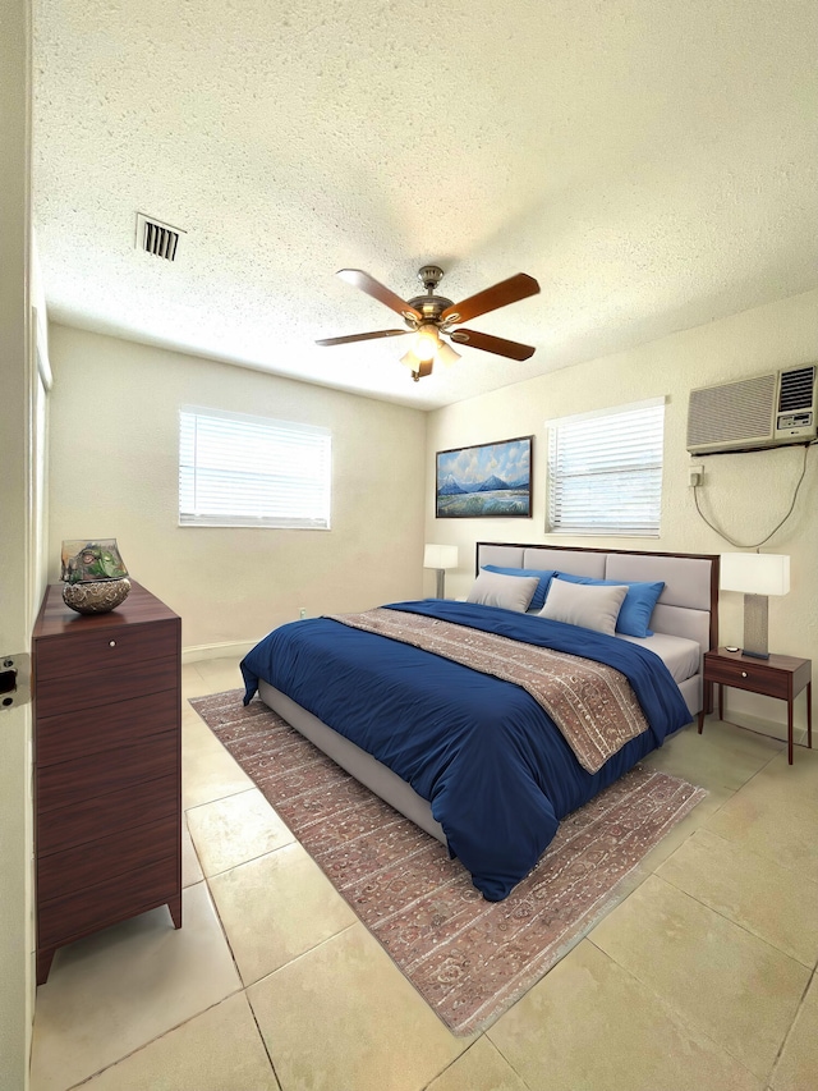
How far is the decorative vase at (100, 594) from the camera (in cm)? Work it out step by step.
Endpoints: (62, 598), (130, 591)
Actual size ≈ 22.1 cm
Size in pixels = √((130 - 62)² + (598 - 591)²) = 68 px
Focal length ≈ 450 px
Depth = focal length · actual size / size in pixels = 450 · 22.1 / 68 = 146.2 cm
